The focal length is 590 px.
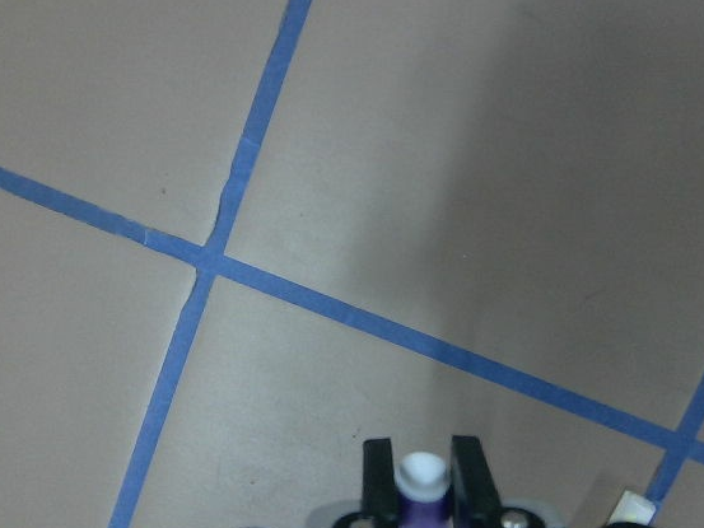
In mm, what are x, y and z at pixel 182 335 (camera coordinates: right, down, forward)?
(-86, 36, 304)

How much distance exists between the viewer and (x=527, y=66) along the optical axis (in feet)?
0.898

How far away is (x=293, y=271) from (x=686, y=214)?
0.633 ft

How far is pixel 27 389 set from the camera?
32.1 cm

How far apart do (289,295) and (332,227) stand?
40 mm

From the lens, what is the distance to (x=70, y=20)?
29.1 centimetres

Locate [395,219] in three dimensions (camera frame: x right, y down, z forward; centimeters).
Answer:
(2.1, -2.2, 28.9)

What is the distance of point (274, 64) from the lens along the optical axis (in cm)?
28.1

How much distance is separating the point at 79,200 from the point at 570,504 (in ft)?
0.963

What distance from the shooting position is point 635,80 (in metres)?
0.270

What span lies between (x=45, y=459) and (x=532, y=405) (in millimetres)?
261

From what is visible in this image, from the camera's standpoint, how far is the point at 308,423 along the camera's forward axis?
0.307 metres

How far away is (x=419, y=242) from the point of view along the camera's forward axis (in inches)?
11.39

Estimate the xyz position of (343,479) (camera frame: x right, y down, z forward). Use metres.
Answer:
(-0.005, 0.112, 0.308)

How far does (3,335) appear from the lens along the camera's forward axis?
0.318m

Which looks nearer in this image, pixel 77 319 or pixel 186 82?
pixel 186 82

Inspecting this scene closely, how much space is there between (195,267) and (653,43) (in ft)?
0.802

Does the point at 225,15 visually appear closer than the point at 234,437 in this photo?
Yes

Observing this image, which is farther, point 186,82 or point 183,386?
point 183,386

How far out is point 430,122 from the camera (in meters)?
0.281

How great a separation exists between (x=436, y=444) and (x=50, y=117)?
255mm
